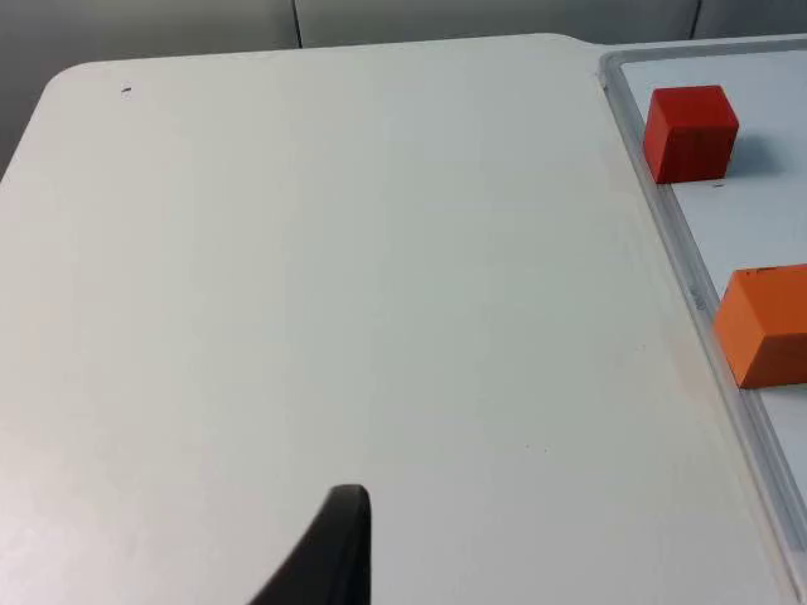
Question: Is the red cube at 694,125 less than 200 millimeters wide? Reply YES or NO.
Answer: YES

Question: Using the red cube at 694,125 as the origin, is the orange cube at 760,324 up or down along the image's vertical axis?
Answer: down

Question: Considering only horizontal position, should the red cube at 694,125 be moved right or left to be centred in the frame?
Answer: left

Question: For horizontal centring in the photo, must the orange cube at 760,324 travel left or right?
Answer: left

